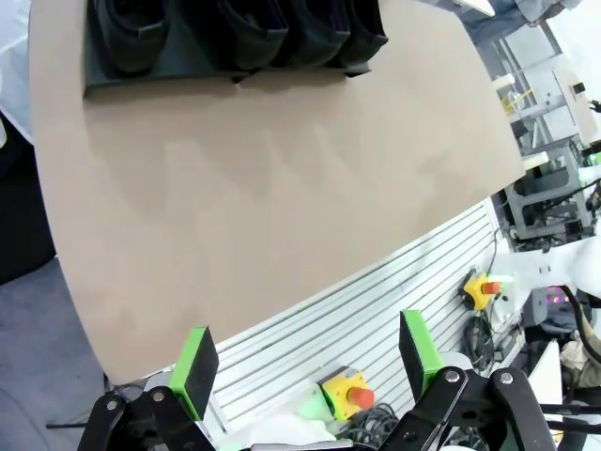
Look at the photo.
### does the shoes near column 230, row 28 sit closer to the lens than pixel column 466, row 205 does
Yes

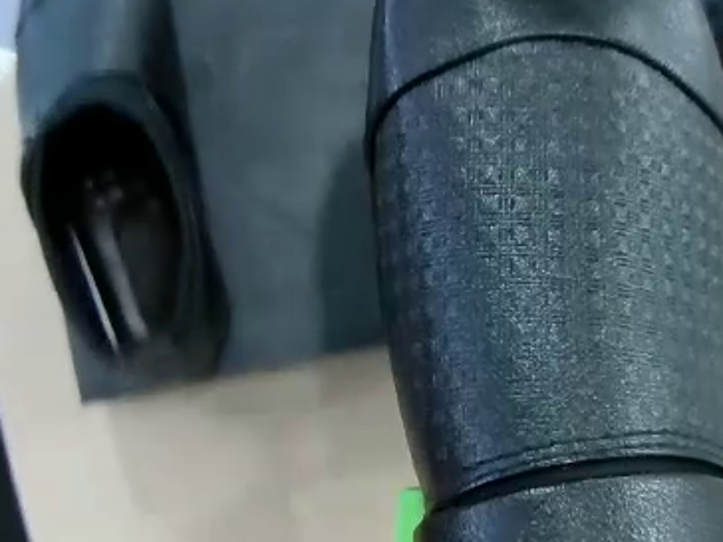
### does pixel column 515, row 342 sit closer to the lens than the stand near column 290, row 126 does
Yes

